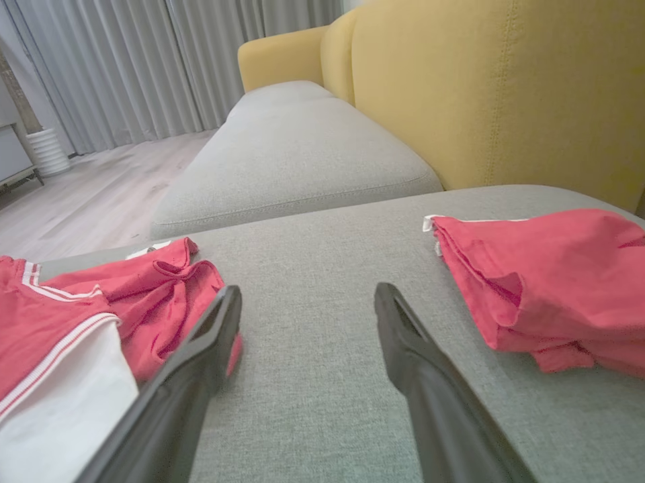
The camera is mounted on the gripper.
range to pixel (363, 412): 17.2 cm
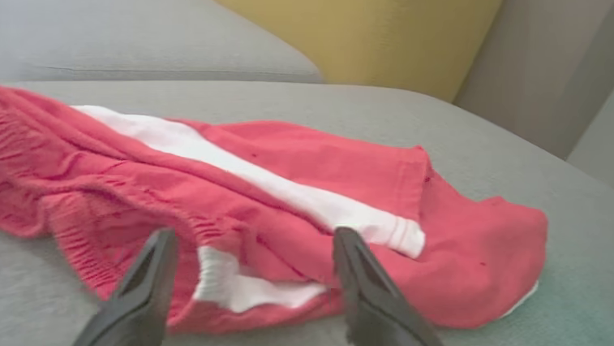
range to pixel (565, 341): 24.8 cm
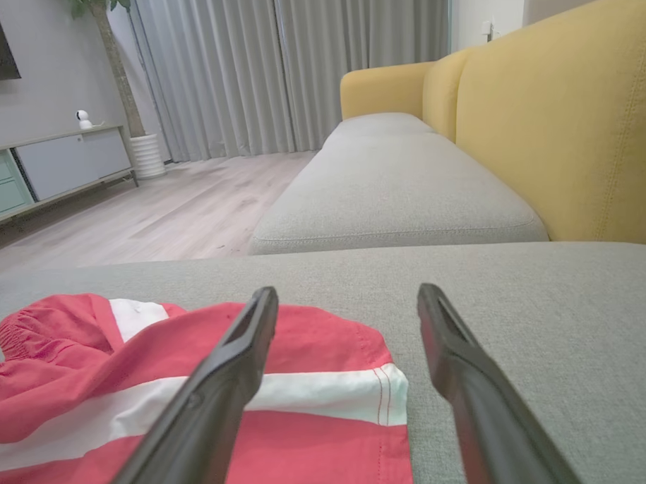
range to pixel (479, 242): 57.6 cm
